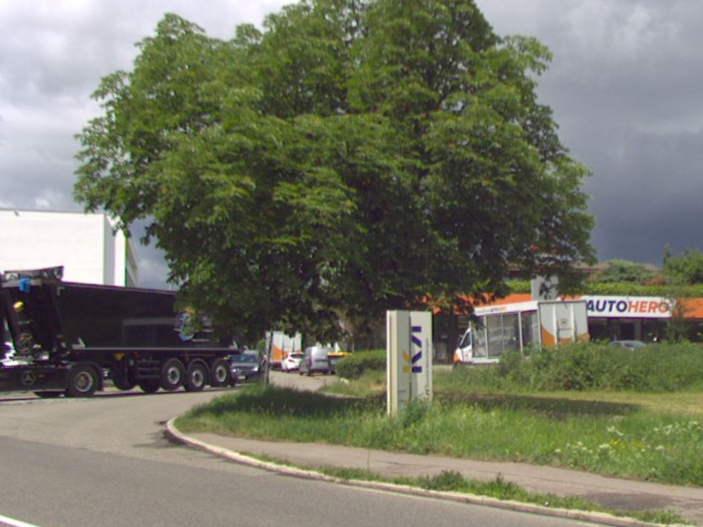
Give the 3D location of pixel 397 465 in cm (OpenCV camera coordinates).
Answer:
(63, 262, 1169)

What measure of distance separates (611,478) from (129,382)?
2508 centimetres

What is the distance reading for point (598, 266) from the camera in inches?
846

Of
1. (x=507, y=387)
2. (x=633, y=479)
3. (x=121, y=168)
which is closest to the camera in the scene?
(x=633, y=479)

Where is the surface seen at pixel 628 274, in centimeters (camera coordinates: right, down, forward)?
(1855, 68, 5825)

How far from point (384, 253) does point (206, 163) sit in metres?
3.72

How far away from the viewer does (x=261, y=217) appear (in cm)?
1658

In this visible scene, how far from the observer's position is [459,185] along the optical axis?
20.0m

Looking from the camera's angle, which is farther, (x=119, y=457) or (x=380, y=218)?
(x=380, y=218)

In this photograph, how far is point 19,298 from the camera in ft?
91.6

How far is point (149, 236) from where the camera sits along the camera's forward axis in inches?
708

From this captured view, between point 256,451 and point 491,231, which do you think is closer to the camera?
point 256,451

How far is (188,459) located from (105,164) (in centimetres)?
820

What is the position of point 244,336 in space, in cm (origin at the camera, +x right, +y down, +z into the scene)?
(-244, 164, 2058)

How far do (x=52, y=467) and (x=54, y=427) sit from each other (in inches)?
297

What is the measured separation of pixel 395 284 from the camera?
17.2m

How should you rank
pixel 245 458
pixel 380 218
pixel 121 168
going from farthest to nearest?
pixel 380 218, pixel 121 168, pixel 245 458

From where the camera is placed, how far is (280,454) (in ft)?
43.2

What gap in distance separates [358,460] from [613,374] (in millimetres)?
20770

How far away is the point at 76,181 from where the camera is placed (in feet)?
62.3

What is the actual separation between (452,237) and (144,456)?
8.02 m

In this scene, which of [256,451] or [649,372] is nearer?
[256,451]

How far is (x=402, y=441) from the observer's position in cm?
1303
